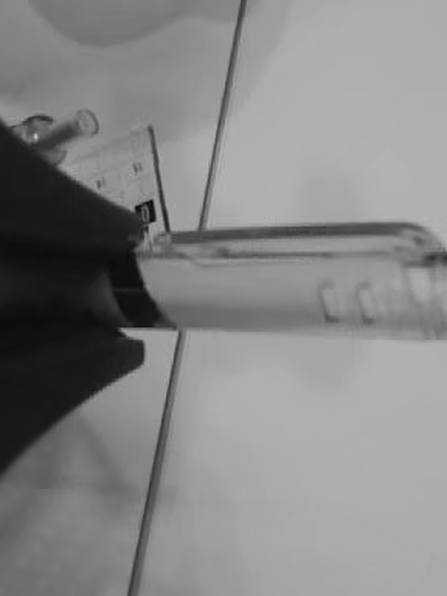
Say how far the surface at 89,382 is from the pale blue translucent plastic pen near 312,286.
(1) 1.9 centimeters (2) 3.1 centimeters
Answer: 2
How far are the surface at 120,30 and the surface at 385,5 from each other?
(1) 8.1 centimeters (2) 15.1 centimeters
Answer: 2
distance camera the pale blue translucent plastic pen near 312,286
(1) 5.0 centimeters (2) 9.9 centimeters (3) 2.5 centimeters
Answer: 2
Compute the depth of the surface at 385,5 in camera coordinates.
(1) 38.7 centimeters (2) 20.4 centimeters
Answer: 1
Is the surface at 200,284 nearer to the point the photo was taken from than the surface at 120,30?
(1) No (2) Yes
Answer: 2
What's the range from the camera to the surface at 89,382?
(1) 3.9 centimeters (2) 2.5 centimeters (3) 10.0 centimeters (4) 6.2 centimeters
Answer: 3
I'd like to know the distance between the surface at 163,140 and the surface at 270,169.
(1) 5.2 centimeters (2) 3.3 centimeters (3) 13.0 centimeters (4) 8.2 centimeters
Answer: 1
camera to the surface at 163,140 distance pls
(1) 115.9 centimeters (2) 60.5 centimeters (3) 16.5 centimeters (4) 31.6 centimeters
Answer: 4
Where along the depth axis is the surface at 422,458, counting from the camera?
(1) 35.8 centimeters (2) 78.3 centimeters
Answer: 1
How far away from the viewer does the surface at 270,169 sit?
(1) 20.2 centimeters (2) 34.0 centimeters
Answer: 2
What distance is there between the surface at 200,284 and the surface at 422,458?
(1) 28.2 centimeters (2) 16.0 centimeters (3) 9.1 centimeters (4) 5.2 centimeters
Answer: 1
